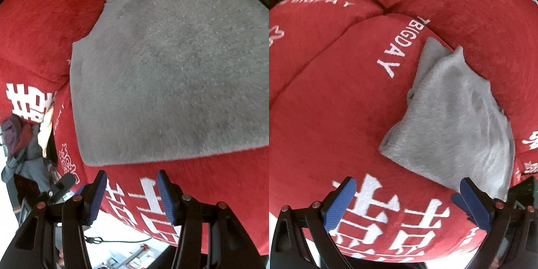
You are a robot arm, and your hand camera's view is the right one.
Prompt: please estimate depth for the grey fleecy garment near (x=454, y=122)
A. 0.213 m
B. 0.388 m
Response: A

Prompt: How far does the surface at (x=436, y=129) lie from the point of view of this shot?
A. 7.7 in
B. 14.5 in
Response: A

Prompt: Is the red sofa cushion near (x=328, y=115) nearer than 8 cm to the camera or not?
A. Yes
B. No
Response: B

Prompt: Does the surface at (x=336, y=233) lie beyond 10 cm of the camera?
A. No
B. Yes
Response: B

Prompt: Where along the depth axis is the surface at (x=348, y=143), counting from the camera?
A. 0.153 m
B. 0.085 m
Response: A

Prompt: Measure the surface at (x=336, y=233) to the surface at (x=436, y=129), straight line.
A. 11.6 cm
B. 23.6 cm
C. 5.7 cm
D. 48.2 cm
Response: B

